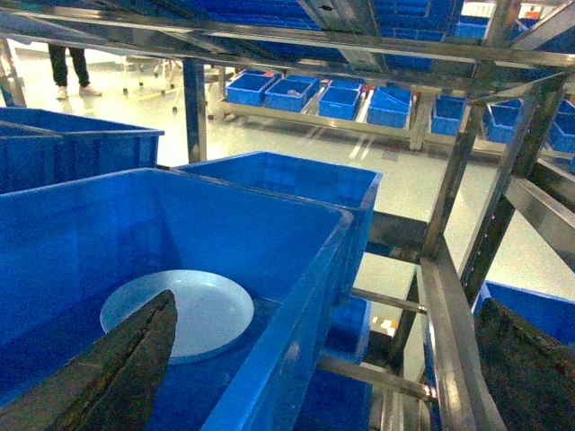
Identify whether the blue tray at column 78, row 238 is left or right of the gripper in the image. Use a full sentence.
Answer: For alignment with the blue tray at column 78, row 238, the direction of travel is left.
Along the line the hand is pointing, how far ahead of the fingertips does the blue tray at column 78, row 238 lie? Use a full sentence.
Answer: The gripper's remaining advance to be level with the blue tray at column 78, row 238 is 29.9cm.
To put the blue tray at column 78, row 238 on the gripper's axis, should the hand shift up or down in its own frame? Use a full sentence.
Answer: To aim directly at the blue tray at column 78, row 238, the end effector must shift, in its own frame, down.
